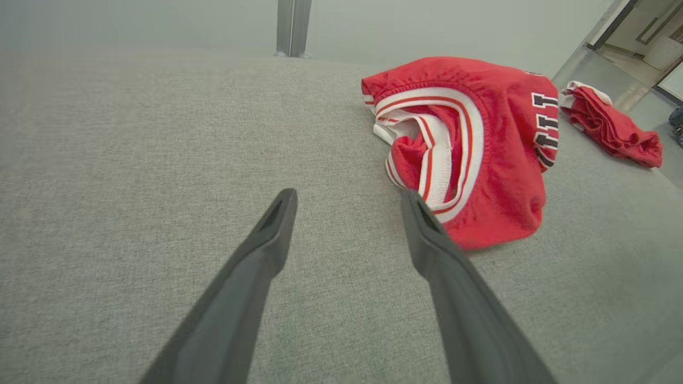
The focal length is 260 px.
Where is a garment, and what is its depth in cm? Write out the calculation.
Location: (463, 110)
Edge pixels: (449, 57), (503, 241)
Apparent size = √((503 - 449)² + (241 - 57)²) = 192 px
True size ≈ 16.7 cm
Distance from the camera = focal length × true size / apparent size = 260 × 16.7 / 192 = 22.6 cm
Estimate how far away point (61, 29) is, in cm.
49.8
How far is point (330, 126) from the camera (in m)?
0.280
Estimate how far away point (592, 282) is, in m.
0.239
